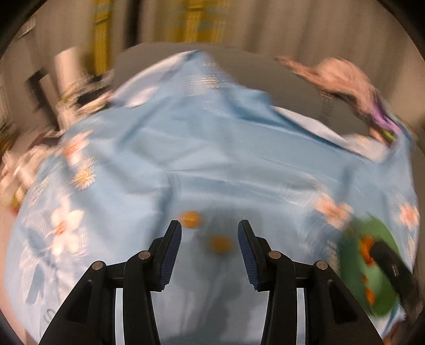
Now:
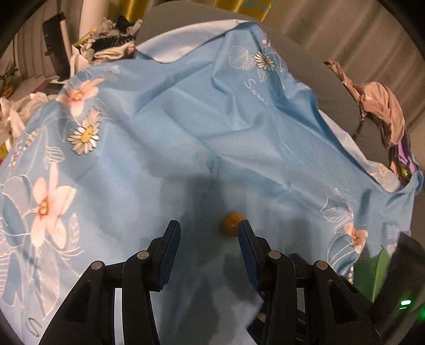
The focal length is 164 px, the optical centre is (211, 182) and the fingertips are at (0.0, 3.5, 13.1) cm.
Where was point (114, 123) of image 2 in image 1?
[103, 163]
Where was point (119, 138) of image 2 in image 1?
[107, 173]
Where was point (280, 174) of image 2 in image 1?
[228, 174]
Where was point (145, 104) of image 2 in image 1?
[123, 145]
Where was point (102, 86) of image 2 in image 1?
[90, 137]
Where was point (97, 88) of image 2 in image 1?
[86, 140]
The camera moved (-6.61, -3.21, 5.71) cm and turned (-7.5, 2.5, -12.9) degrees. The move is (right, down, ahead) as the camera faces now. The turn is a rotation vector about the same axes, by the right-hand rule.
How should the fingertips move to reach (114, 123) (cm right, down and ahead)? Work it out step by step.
Same point in image 1: (103, 163)
Lens distortion: too large to triangulate
Estimated depth ≈ 16.1 cm
Right of the camera ≈ -11.4 cm
Down from the camera ≈ -7.0 cm
From the fingertips = (right, down, depth) − fingertips = (-11.4, -7.0, 16.1) − (0.0, 3.5, 13.1) = (-11.4, -10.5, 3.0) cm
If I closed now, would that point be between the fingertips? no
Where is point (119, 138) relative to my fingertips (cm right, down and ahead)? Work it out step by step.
Same point in image 1: (107, 173)
Lens distortion: too large to triangulate
Estimated depth ≈ 15.7 cm
Right of the camera ≈ -10.1 cm
Down from the camera ≈ -4.8 cm
From the fingertips = (right, down, depth) − fingertips = (-10.1, -4.8, 15.7) − (0.0, 3.5, 13.1) = (-10.1, -8.3, 2.6) cm
If I closed now, would that point be between the fingertips? no
